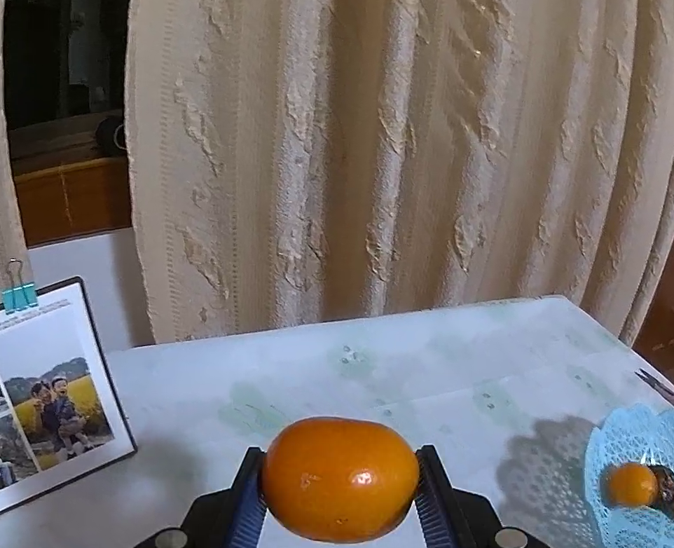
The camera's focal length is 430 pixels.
Check whether the spot at (594, 32) lies at a greater depth than the spot at (574, 295). -> Nope
Which is at a greater distance from the camera, the spot at (66, 402) or the spot at (26, 239)? Reply in plain English. -> Between the spot at (66, 402) and the spot at (26, 239), the one lying at greater depth is the spot at (26, 239).
I wonder if the spot at (319, 284) is further away from the camera than the spot at (505, 463). -> Yep
What's the distance to the spot at (628, 357) from the camera position, in centimeters? Round it. Reply in plain English. -> From where the picture was taken, the spot at (628, 357) is about 47 cm away.
